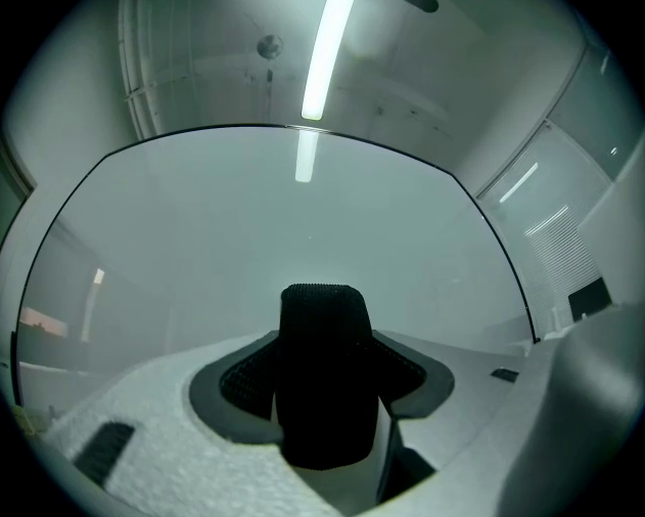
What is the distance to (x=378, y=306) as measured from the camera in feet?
0.40

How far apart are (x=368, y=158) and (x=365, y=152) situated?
3.1 cm

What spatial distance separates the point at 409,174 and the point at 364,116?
2.21 m

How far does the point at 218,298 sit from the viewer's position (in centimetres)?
9.9

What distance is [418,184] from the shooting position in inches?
10.39

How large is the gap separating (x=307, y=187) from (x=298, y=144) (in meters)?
0.13

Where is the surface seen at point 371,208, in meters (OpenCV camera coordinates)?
(0.062, -0.063, 0.184)

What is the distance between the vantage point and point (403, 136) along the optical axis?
182.0cm

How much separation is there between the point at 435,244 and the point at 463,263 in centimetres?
5.9

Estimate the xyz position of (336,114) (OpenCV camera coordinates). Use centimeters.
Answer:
(18.1, -188.0, 156.3)

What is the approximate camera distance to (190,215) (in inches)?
4.95

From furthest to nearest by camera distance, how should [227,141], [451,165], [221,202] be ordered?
[451,165], [227,141], [221,202]

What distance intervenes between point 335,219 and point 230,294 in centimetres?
12.1

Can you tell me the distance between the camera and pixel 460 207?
27.9 cm

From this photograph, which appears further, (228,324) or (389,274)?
(389,274)

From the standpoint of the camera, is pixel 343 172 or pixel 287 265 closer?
pixel 287 265

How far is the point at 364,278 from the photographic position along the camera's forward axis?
0.434ft

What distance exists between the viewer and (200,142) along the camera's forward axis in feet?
0.65

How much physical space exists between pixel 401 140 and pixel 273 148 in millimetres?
2669

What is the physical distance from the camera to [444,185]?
31.6cm

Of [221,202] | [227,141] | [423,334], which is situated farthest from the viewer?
[227,141]

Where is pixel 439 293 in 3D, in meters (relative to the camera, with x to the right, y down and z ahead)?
(0.127, 0.038, 0.143)
